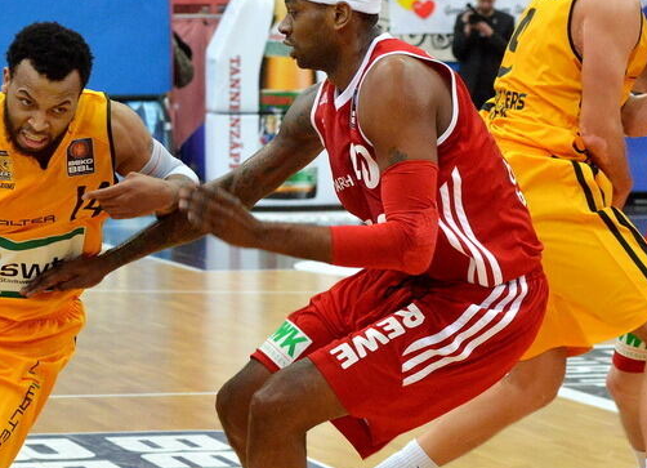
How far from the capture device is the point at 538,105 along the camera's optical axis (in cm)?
616

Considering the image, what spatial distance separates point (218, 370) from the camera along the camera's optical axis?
9.89m

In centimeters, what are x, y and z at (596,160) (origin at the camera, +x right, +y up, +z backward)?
(88, 24, -605)

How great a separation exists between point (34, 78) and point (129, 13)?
43.9 ft

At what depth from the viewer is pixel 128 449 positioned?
795cm

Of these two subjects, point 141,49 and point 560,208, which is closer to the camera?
point 560,208

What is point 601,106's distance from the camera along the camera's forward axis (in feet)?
19.6

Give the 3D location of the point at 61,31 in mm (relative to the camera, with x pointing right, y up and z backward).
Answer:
(-716, 553, -5045)

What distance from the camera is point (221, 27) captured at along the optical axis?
18899 millimetres

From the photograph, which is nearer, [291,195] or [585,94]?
[585,94]

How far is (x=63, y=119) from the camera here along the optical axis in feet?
16.7

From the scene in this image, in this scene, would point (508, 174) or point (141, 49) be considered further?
point (141, 49)

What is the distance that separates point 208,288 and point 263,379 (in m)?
8.21

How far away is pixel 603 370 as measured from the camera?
33.6 ft

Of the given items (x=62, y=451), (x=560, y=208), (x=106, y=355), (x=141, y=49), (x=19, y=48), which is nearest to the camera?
(x=19, y=48)

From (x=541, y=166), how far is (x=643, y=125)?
36 cm

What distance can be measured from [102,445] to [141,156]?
9.57 ft

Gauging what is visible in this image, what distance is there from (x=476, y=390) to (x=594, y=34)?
4.69 ft

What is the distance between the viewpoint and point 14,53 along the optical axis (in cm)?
503

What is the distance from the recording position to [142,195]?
4.76 meters

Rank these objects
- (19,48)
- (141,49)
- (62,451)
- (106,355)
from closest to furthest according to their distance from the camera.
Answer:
1. (19,48)
2. (62,451)
3. (106,355)
4. (141,49)

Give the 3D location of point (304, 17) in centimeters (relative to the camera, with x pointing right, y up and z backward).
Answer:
(-5, 58, -499)

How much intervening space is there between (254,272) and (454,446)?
805 centimetres
